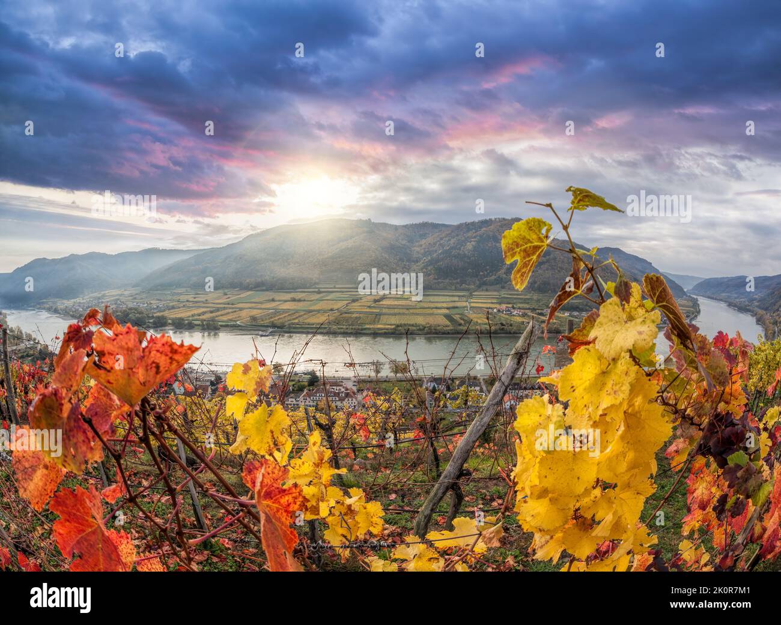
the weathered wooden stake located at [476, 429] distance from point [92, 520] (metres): 2.16
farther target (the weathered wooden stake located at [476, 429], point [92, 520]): weathered wooden stake located at [476, 429]
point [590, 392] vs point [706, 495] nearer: point [590, 392]
